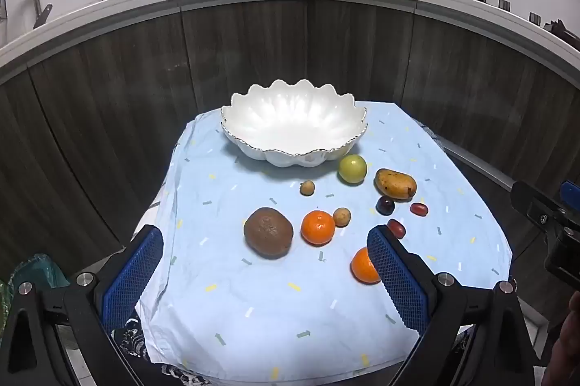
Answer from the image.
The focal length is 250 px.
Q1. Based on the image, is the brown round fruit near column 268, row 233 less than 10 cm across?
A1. yes

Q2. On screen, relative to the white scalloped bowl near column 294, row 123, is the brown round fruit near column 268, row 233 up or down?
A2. down

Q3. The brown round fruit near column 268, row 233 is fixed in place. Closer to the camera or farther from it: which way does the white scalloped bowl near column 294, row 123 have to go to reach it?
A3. closer

